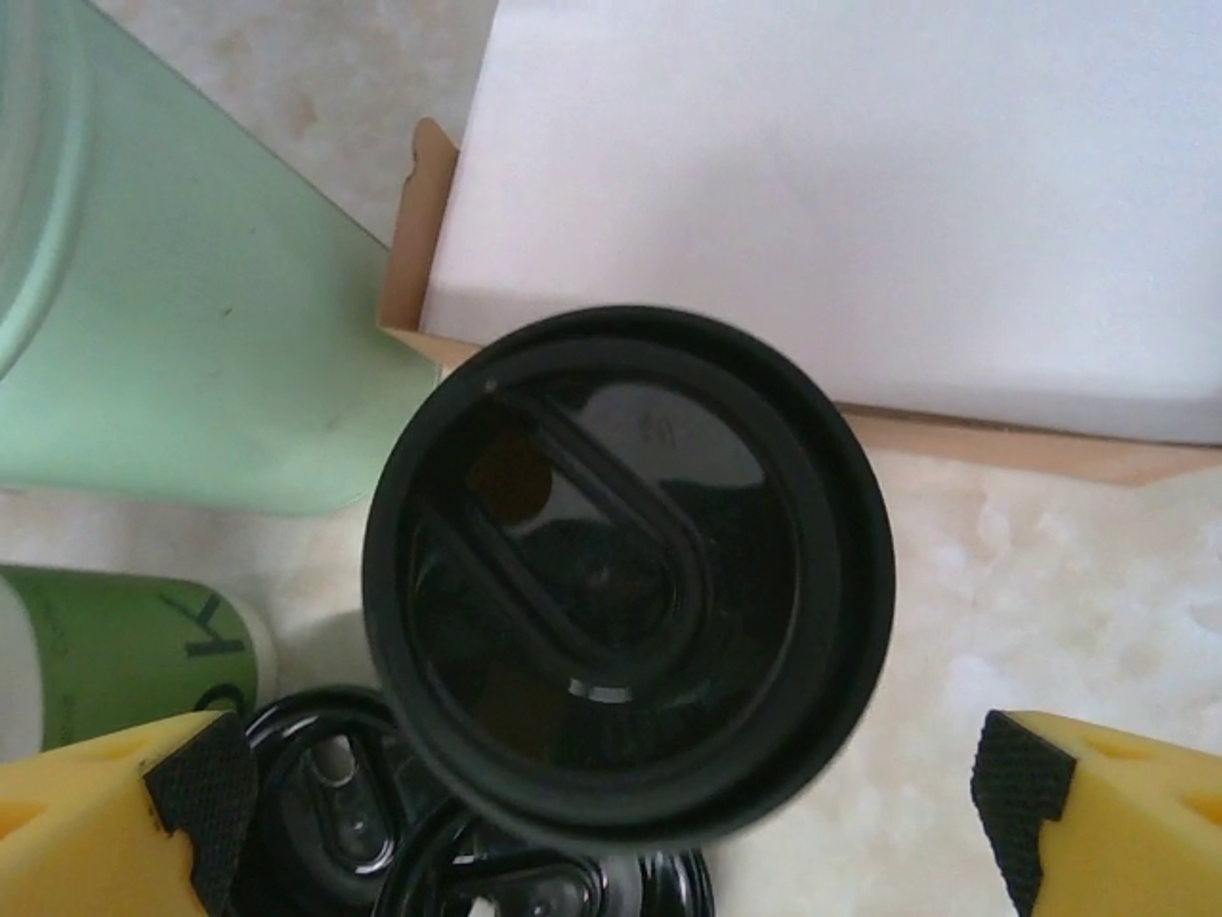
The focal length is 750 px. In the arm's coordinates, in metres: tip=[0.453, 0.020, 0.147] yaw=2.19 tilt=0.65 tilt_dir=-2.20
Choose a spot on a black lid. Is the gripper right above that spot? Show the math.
Black lid: at (631, 568)
Going straight down, the gripper lands at: (639, 729)
Error right in the picture ≈ -0.001 m
Error up in the picture ≈ 0.023 m
Picture right, in the arm's axes = (cos(yaw), sin(yaw)) = (cos(2.19), sin(2.19)) = (-0.580, 0.814)
Picture up, in the arm's axes = (-sin(yaw), cos(yaw)) = (-0.814, -0.580)
Move = error right · picture right + error up · picture up = -0.001 · (-0.580, 0.814) + 0.023 · (-0.814, -0.580) = (-0.018, -0.014) m
New position = tip + move = (0.453, 0.020) + (-0.018, -0.014) = (0.435, 0.006) m
Distance to move = √((-0.018)² + (-0.014)²) = 0.023 m
Lined up (within 0.02 m)? 0.023 ≥ 0.02, so no
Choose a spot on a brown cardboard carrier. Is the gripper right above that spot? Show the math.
Brown cardboard carrier: at (1131, 463)
Going straight down, the gripper lands at: (639, 729)
Error right in the picture ≈ 0.103 m
Error up in the picture ≈ 0.050 m
Picture right, in the arm's axes = (cos(yaw), sin(yaw)) = (cos(2.19), sin(2.19)) = (-0.580, 0.814)
Picture up, in the arm's axes = (-sin(yaw), cos(yaw)) = (-0.814, -0.580)
Move = error right · picture right + error up · picture up = 0.103 · (-0.580, 0.814) + 0.050 · (-0.814, -0.580) = (-0.100, 0.055) m
New position = tip + move = (0.453, 0.020) + (-0.100, 0.055) = (0.353, 0.075) m
Distance to move = √((-0.100)² + 0.055²) = 0.114 m
Lined up (within 0.02 m)? 0.114 ≥ 0.02, so no
